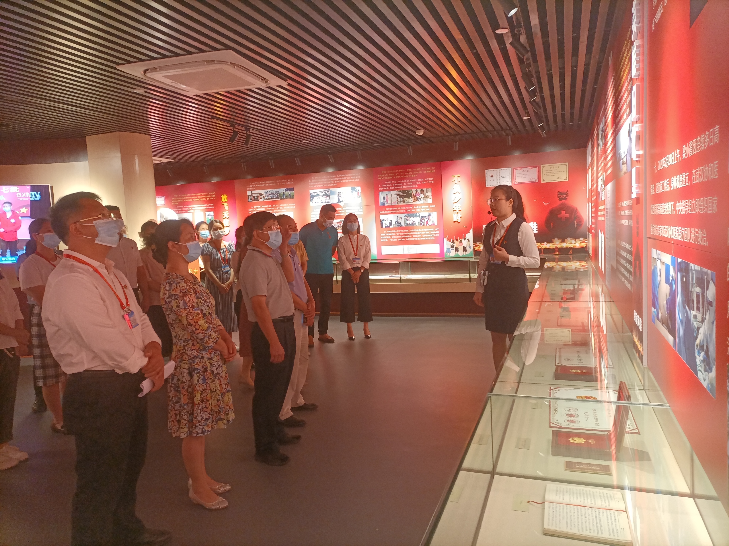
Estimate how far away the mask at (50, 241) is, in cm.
405.0
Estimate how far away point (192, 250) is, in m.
2.870
